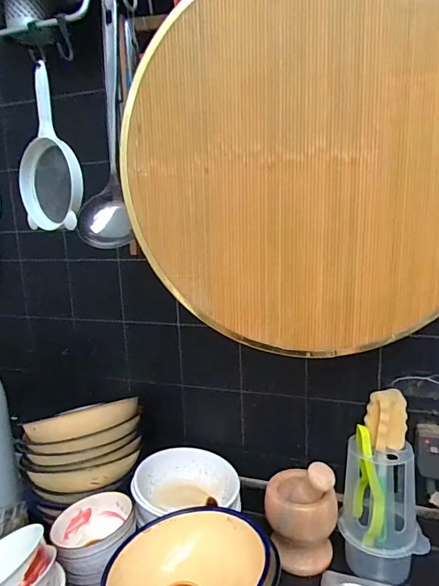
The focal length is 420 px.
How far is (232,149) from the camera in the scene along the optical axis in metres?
0.485

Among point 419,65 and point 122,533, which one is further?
point 122,533

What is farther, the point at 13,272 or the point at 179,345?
the point at 13,272

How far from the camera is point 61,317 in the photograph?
32.30 inches

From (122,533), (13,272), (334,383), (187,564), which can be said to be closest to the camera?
(187,564)

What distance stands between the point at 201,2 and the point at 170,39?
0.170 ft

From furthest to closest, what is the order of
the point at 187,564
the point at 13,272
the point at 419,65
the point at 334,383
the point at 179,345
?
the point at 13,272, the point at 179,345, the point at 334,383, the point at 187,564, the point at 419,65

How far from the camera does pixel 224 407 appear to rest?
73.0 centimetres

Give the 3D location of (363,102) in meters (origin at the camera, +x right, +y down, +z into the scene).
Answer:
(0.160, -0.212, 0.465)

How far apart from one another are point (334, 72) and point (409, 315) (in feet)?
0.961

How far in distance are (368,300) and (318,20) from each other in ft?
1.044

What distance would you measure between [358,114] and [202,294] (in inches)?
10.81

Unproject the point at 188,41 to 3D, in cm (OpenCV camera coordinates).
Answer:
(-3.4, -28.3, 47.0)

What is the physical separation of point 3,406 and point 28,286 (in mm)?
232

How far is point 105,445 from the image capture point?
633 millimetres

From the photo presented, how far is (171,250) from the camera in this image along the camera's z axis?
51.5cm

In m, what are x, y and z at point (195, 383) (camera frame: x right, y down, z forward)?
(-0.043, 0.162, 0.745)

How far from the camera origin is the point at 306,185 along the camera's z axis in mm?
486

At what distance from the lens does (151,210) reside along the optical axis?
505 mm

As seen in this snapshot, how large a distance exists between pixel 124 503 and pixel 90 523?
2.13 inches

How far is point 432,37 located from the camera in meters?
0.450

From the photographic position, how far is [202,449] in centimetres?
75.0

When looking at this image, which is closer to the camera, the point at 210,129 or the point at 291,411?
the point at 210,129
